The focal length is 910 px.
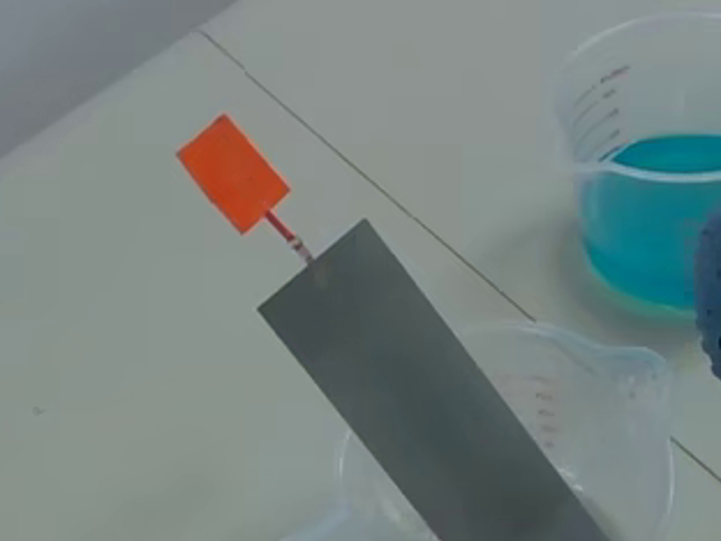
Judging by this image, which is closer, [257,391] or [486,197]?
[257,391]

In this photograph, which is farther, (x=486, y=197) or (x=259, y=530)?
(x=486, y=197)

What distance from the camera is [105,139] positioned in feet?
1.777

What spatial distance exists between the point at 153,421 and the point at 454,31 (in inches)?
10.81

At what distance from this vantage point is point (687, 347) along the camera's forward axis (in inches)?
14.30

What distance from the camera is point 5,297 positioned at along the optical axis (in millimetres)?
479

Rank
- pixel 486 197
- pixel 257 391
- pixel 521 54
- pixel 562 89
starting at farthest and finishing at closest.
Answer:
pixel 521 54, pixel 486 197, pixel 257 391, pixel 562 89

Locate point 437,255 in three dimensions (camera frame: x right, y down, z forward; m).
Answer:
(0.034, -0.007, 0.423)

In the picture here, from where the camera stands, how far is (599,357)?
0.280 meters

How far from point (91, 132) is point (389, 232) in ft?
0.735

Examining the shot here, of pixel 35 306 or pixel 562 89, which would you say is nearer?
pixel 562 89

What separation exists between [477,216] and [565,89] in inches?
3.39

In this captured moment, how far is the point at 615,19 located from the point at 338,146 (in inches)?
6.31

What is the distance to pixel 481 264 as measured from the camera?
1.355ft

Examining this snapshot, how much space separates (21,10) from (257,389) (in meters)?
0.410

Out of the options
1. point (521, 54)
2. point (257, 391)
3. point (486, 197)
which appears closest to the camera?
point (257, 391)

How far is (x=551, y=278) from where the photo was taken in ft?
1.310

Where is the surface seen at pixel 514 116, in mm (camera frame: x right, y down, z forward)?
(76, -78, 463)

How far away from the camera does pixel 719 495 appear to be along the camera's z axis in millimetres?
327

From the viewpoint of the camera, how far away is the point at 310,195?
46.7cm

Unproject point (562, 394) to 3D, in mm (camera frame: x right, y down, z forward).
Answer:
(62, 38, 294)

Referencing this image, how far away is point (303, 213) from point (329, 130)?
59 millimetres

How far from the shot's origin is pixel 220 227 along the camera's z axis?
1.541 feet
